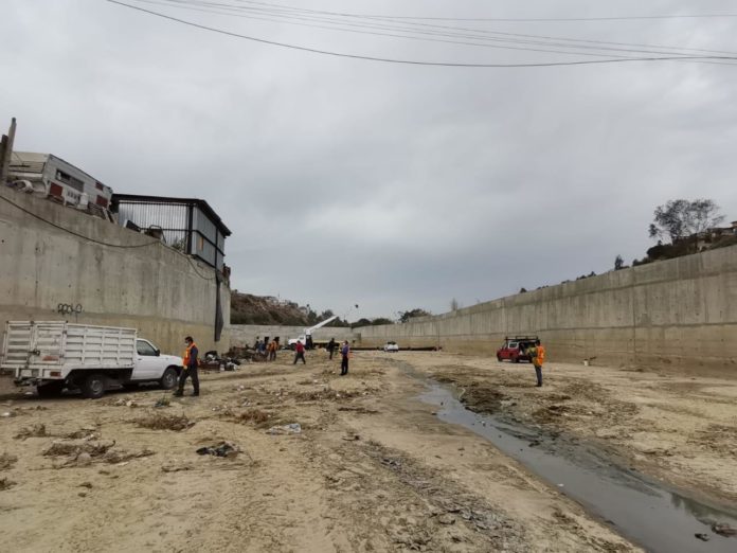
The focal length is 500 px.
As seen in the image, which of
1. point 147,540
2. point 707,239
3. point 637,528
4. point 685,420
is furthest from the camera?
point 707,239

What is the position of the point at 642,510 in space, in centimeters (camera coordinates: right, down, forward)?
(357, 304, 657)

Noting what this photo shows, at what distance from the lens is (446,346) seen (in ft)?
234

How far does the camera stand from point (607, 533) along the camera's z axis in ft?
18.3

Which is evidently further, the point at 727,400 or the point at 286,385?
the point at 286,385

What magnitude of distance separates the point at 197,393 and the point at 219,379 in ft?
23.6

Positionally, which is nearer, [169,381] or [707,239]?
[169,381]

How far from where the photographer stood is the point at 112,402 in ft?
45.1

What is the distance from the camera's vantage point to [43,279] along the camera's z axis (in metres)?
17.0

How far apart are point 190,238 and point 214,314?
7.24 metres

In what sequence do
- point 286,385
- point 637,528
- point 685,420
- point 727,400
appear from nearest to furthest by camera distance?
point 637,528 → point 685,420 → point 727,400 → point 286,385

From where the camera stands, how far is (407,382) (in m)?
23.9

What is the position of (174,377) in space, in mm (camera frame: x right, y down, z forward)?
(-6834, 3557, 17750)

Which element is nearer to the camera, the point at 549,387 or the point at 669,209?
the point at 549,387

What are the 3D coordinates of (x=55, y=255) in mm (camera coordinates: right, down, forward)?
(-10918, -721, 17609)

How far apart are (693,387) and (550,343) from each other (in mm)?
22726

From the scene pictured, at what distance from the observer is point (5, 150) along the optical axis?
17.0 metres

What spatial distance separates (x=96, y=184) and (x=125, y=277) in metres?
5.48

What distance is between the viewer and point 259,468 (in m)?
7.30

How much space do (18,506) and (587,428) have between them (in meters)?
11.1

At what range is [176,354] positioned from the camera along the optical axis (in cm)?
2789

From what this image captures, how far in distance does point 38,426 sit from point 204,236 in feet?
91.3

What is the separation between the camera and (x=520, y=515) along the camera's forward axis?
233 inches
